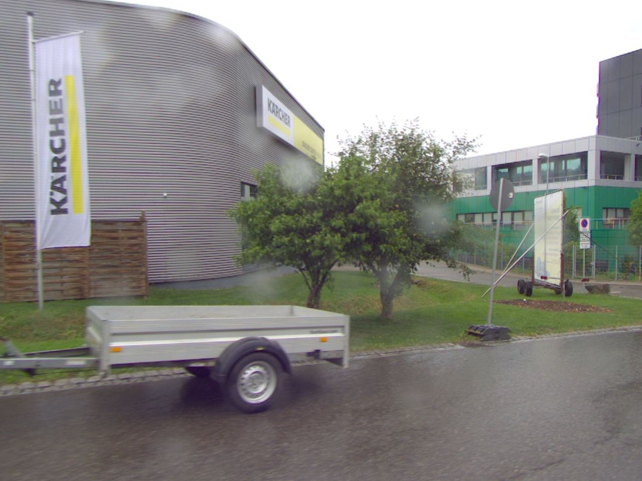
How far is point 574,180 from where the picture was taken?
44796 millimetres

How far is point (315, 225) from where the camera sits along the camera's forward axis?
9.12 m

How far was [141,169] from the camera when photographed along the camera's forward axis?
47.4 feet

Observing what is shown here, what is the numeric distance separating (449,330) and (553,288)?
14.3m

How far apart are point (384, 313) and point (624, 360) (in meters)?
5.03

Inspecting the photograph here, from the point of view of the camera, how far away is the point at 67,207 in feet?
32.8

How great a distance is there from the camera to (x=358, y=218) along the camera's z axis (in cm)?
889

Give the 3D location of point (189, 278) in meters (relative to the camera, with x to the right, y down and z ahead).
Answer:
(-4.02, 1.13, 15.06)

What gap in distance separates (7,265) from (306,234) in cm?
739

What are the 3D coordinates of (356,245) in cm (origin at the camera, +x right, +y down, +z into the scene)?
(65, 10, 905)

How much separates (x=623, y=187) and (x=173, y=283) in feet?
149

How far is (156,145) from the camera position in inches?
573

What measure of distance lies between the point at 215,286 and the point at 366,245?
7.53 m

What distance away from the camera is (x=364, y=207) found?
331 inches

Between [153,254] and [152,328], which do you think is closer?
[152,328]

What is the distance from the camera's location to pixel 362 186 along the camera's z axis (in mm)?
9358

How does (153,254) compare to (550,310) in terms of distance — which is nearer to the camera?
(550,310)

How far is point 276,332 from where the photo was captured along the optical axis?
202 inches

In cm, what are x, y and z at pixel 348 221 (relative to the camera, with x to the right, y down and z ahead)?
(47, -33, 879)

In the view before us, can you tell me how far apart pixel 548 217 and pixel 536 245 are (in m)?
2.09

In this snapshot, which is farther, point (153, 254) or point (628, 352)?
point (153, 254)

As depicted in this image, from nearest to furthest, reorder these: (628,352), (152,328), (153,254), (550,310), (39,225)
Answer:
1. (152,328)
2. (628,352)
3. (39,225)
4. (550,310)
5. (153,254)

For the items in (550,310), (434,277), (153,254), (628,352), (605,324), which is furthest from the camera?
(434,277)
